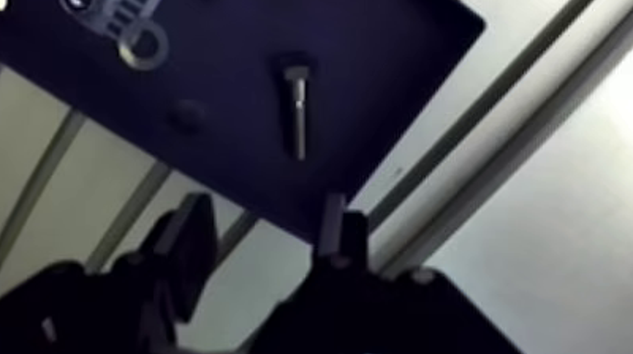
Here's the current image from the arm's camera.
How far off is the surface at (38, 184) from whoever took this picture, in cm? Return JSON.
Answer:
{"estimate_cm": 29.9}
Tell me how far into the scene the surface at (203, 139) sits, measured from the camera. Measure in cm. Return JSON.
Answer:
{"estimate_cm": 27.6}
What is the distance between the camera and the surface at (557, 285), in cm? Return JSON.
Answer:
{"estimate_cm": 31.5}
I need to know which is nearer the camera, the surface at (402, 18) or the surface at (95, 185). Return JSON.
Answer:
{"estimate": "surface at (402, 18)"}
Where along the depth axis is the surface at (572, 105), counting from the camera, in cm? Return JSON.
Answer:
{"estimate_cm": 27.0}
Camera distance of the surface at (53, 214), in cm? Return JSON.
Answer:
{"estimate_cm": 30.2}
